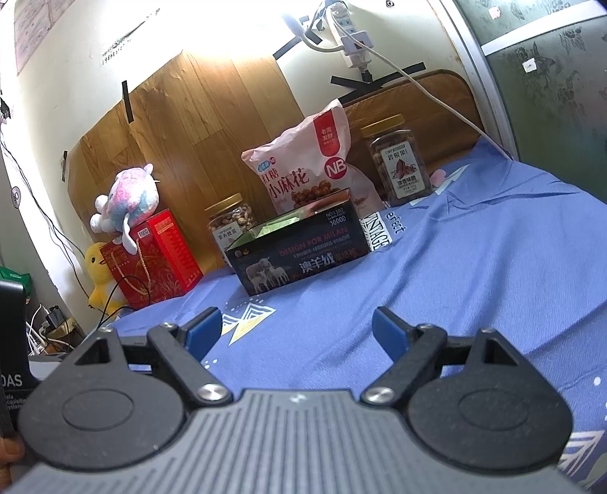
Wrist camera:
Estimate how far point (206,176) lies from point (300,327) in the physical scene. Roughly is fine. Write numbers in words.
nineteen inches

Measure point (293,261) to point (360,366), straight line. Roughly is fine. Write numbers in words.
eight inches

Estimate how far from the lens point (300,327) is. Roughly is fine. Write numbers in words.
twelve inches

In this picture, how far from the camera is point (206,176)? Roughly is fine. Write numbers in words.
twenty-five inches

